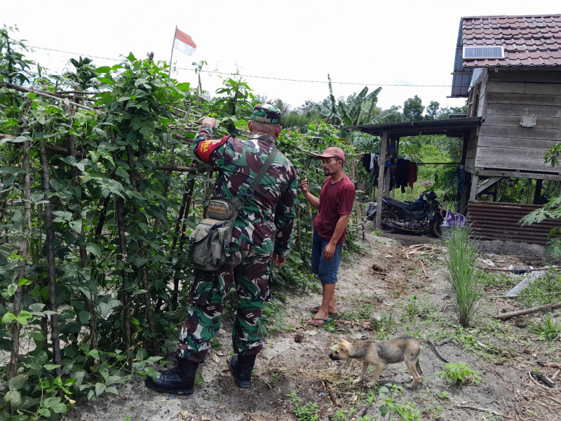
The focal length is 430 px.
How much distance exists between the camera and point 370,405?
345 cm

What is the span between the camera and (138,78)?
9.57 feet

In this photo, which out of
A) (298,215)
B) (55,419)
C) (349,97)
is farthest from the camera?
(349,97)

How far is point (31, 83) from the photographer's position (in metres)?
2.82

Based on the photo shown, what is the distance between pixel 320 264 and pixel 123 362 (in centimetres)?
256

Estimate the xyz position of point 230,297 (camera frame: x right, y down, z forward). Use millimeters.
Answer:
(-569, 983, 4871)

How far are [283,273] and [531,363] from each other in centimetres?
300

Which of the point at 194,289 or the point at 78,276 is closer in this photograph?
the point at 78,276

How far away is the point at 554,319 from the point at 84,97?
18.3 ft

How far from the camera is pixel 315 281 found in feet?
21.8

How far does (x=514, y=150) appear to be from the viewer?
1038 centimetres

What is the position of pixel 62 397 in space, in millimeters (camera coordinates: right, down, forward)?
(-1398, 1200, 2756)

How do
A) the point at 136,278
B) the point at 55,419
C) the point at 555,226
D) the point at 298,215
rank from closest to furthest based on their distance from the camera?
the point at 55,419
the point at 136,278
the point at 298,215
the point at 555,226

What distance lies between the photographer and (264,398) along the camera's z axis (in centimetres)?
346

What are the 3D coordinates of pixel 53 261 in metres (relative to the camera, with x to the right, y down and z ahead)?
(-1.36, 0.31, 2.58)

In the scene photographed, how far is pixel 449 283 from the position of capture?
6.98 metres

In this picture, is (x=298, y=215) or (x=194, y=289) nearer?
(x=194, y=289)

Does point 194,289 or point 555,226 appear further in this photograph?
point 555,226

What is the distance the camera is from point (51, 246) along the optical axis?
2.57 metres

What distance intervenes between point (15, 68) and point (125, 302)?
5.64 ft

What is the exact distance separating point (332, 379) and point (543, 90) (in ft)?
31.5

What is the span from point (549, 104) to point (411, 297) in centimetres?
681

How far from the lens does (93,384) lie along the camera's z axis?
2.88 meters
